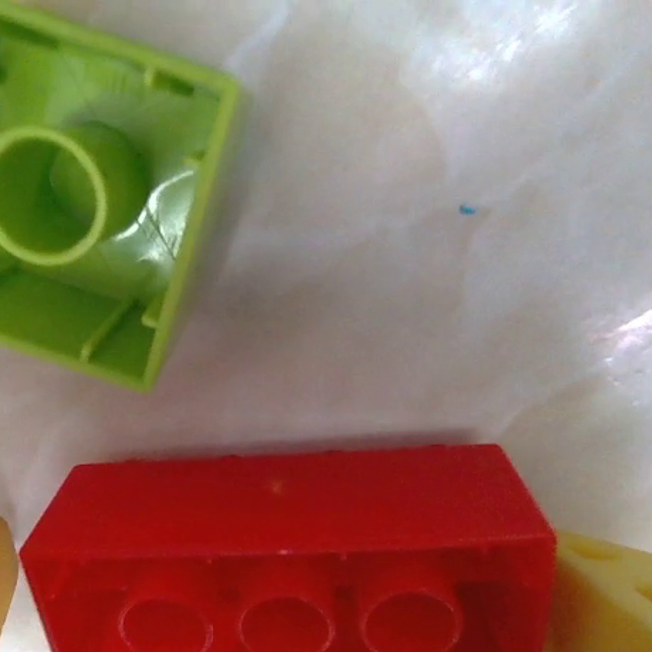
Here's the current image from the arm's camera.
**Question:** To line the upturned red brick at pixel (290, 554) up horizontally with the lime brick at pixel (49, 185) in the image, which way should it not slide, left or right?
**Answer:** right

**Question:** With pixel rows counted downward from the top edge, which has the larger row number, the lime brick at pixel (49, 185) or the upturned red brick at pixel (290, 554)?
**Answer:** the upturned red brick

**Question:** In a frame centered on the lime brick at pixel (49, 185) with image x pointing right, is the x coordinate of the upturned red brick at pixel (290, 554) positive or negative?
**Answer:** positive

